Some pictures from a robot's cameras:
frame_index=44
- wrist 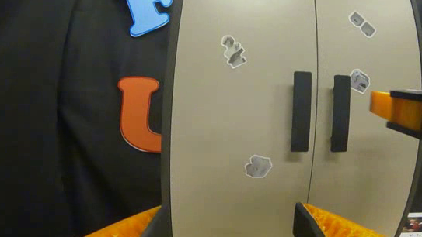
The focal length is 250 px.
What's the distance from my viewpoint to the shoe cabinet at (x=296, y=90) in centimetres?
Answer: 35.2 centimeters
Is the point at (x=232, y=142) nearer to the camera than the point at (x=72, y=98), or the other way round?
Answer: the point at (x=232, y=142)
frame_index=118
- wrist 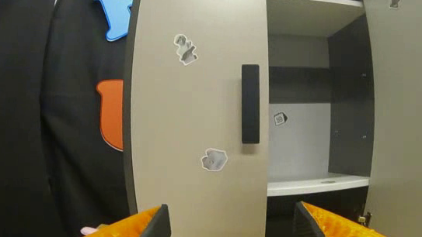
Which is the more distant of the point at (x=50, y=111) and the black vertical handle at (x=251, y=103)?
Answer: the point at (x=50, y=111)
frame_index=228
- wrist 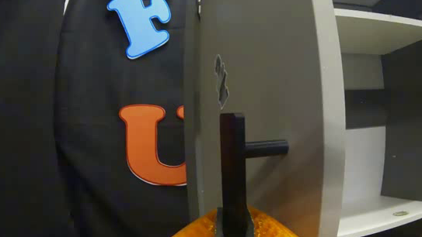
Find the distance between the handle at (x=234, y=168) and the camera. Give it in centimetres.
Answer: 12.1 centimeters
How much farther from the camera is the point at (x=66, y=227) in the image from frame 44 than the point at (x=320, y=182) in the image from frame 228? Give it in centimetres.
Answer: 61.1 centimeters
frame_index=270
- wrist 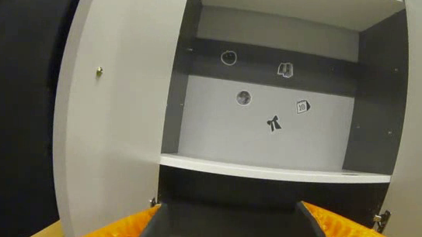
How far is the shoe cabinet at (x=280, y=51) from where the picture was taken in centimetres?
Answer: 60.7 centimeters
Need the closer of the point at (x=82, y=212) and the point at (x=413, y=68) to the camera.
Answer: the point at (x=82, y=212)
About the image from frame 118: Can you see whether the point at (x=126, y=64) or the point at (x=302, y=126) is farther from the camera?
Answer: the point at (x=302, y=126)
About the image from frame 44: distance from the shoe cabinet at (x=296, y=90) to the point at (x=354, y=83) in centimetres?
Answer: 12.3 centimeters
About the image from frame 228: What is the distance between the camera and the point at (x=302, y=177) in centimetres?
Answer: 12.0 centimeters
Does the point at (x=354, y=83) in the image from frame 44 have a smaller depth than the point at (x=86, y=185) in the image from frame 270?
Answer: no
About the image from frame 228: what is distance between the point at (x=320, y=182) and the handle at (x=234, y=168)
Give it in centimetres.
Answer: 4.3 centimeters
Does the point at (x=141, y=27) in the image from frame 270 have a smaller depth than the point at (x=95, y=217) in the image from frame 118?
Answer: yes
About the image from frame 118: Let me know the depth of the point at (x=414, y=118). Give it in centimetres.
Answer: 29.2 centimeters
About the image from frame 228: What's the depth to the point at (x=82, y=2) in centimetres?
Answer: 72.5 centimeters
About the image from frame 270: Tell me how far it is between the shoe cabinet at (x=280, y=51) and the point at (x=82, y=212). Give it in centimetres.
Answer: 59.5 centimeters
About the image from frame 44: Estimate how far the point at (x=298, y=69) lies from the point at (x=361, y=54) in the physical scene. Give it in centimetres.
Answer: 13.0 centimeters
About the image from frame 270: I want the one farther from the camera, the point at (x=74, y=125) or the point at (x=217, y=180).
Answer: the point at (x=217, y=180)
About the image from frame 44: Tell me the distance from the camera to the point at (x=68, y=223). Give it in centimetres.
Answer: 73.4 centimeters
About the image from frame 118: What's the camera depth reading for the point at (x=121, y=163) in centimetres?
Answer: 82.1 centimeters
